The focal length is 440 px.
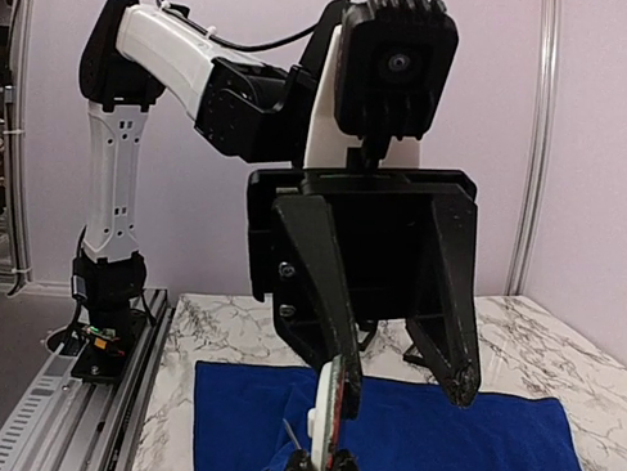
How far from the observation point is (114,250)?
0.506m

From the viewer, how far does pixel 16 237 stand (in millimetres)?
703

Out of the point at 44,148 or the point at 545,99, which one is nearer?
the point at 44,148

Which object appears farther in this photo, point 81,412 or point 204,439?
point 81,412

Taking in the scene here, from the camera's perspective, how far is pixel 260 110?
0.845 ft

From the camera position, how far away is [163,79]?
0.342 m

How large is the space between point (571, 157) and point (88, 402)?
893 mm

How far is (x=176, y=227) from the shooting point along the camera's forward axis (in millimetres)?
768

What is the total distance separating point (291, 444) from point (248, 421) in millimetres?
59

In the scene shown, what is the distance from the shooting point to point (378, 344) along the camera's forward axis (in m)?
0.632

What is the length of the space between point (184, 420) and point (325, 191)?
14.11 inches

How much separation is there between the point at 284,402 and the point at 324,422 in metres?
0.401

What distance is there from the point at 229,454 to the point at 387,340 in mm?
335

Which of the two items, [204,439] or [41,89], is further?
[41,89]

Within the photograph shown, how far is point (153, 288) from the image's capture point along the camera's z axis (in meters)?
0.791

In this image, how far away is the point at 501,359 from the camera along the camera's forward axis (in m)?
0.596

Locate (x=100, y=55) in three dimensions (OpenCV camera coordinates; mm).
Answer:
(-221, -186, 393)

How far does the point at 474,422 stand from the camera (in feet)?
1.463

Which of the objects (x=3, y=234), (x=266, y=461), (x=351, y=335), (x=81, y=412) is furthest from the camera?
(x=3, y=234)

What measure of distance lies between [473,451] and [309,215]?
373 mm

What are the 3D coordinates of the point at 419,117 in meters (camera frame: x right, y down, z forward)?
(0.042, -0.047, 0.167)

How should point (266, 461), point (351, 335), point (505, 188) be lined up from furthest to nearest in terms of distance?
1. point (505, 188)
2. point (266, 461)
3. point (351, 335)

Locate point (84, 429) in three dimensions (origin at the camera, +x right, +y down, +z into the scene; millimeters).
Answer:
(-248, 208, 397)
